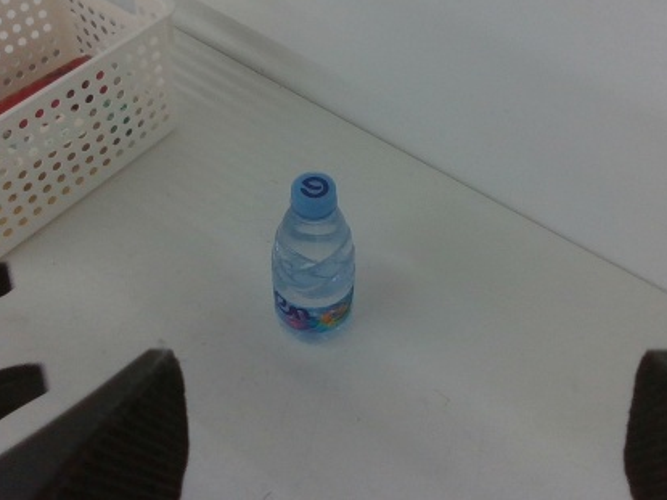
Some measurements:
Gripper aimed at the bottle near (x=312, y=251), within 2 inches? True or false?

false

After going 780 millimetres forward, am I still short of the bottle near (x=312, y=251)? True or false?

false

